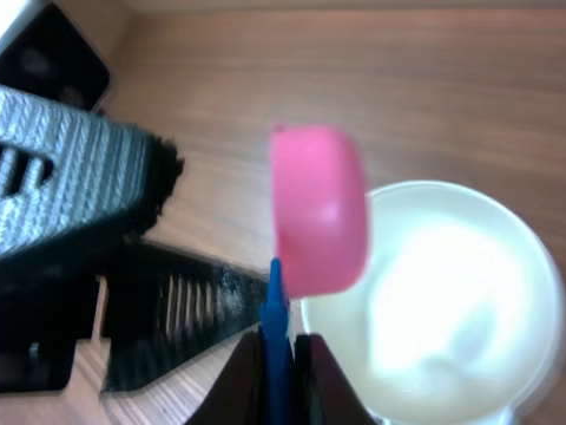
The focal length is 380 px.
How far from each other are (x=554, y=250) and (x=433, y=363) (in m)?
0.141

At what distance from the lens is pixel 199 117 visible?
598mm

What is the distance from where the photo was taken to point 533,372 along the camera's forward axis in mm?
220

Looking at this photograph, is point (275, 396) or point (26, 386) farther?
point (26, 386)

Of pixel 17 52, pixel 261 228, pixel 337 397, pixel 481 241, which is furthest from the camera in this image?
pixel 261 228

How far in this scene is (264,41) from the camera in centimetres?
58.4

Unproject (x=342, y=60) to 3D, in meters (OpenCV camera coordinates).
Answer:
(0.078, -0.198, 0.497)

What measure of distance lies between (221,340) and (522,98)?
380 mm

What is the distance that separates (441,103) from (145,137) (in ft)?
1.358

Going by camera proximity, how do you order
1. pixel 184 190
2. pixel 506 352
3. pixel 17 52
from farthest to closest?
pixel 184 190 > pixel 506 352 > pixel 17 52

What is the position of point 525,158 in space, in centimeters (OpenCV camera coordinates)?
(22.6, -5.0, 35.3)

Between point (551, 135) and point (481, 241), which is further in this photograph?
point (551, 135)

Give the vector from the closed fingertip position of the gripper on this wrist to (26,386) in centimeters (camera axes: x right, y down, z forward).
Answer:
(-9.2, 2.8, 4.1)

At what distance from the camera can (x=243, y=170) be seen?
1.694 ft

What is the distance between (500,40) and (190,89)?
451mm

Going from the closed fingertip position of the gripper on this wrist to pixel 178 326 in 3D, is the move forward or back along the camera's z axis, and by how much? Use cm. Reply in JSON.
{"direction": "forward", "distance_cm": 5.7}

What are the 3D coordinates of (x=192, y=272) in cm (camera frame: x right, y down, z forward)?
(-3.7, 2.5, 15.9)

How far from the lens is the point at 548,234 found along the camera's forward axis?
324mm

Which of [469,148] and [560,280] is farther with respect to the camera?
[469,148]

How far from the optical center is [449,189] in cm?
27.3

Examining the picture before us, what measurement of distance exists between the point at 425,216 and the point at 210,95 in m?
0.420

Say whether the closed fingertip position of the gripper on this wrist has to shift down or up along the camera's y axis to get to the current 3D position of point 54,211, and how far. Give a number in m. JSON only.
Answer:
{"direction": "up", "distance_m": 0.035}

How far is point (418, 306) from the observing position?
324 mm

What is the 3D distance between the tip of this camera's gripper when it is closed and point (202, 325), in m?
0.064

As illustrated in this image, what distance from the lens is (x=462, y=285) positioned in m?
0.312

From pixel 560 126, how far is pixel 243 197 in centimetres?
34.9

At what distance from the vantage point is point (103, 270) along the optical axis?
162 millimetres
